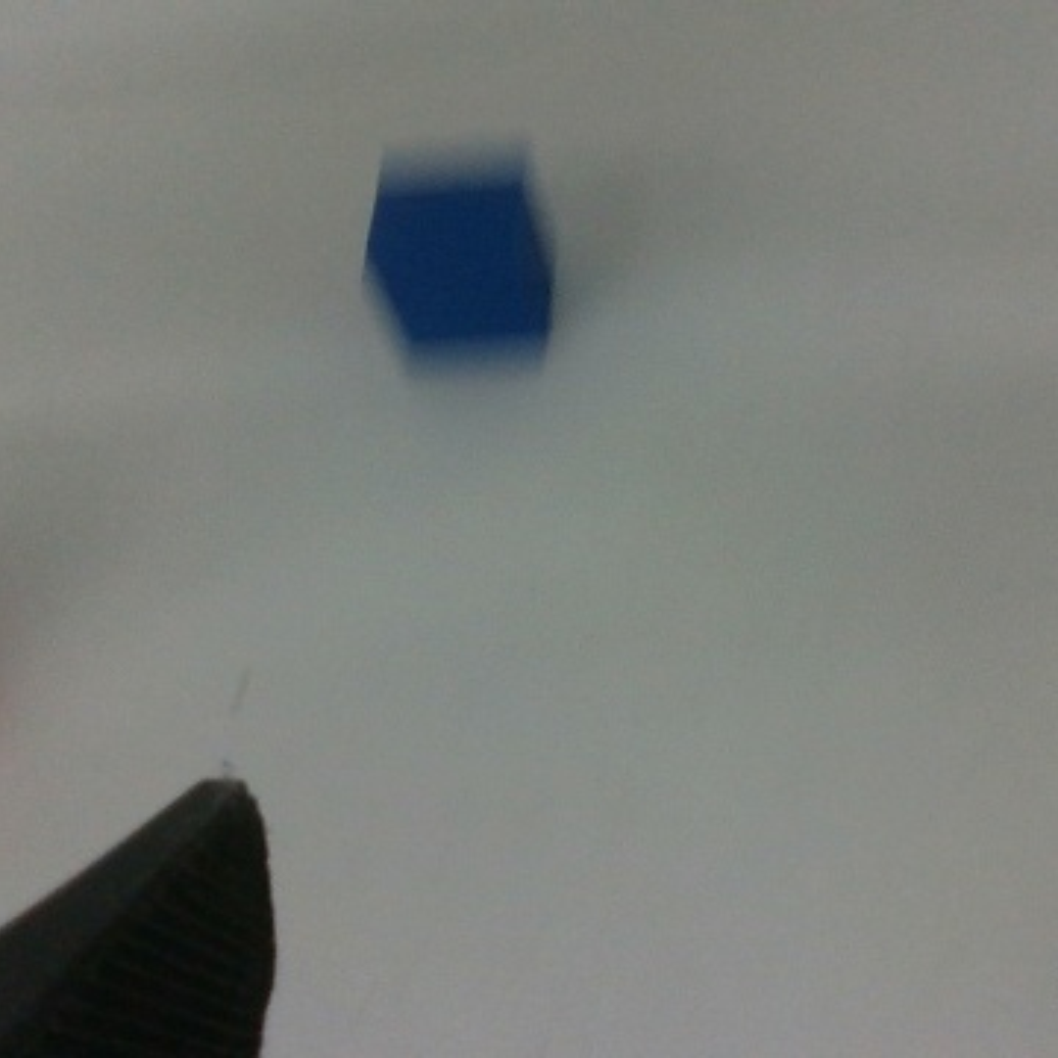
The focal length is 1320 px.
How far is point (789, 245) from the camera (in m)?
0.463
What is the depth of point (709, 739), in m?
0.362
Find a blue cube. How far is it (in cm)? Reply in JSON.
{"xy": [459, 263], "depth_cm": 42.2}
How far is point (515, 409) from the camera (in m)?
0.441
